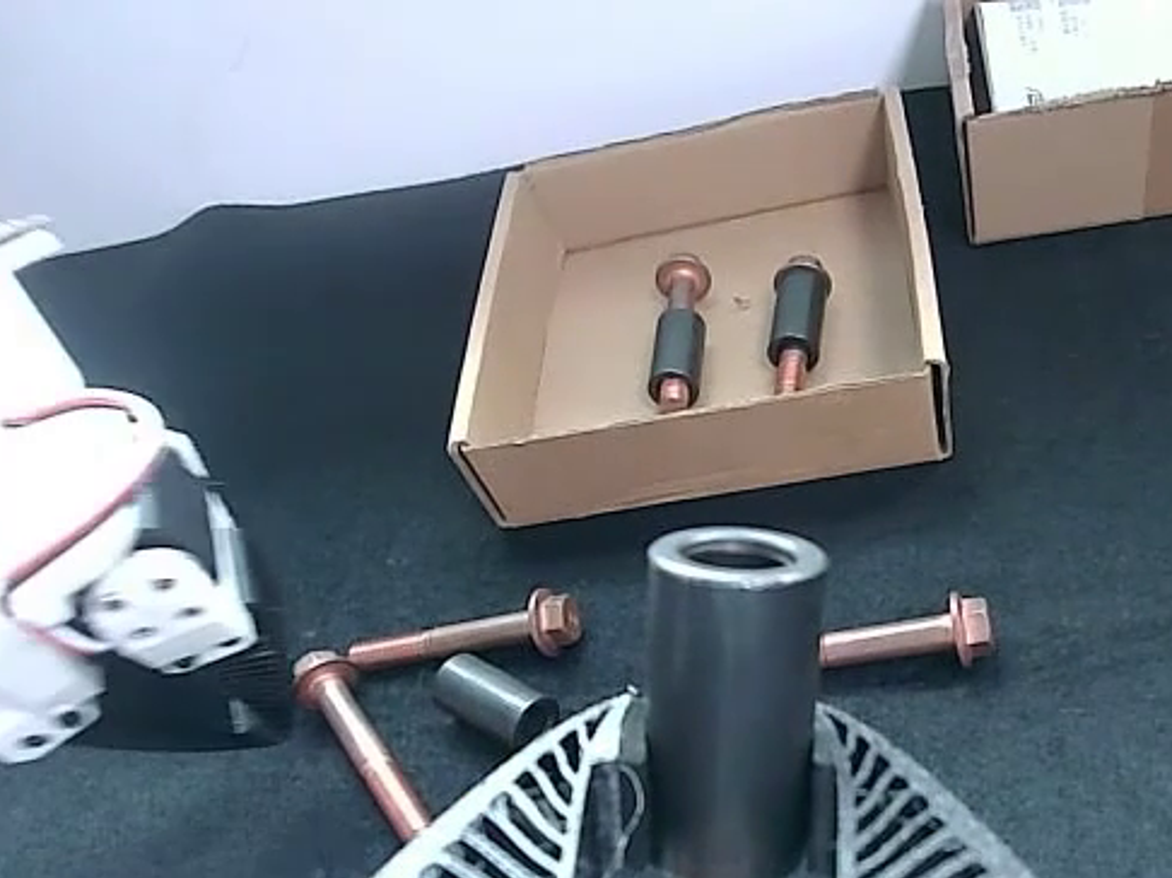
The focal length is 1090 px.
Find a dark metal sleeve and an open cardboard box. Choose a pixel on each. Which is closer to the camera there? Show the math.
Dark metal sleeve: at (736, 686), depth ≈ 11.9 cm
Open cardboard box: at (512, 314), depth ≈ 39.5 cm
Depths: 11.9 < 39.5
Closer: dark metal sleeve
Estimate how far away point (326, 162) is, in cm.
51.2
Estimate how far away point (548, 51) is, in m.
0.468
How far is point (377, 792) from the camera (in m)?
0.313
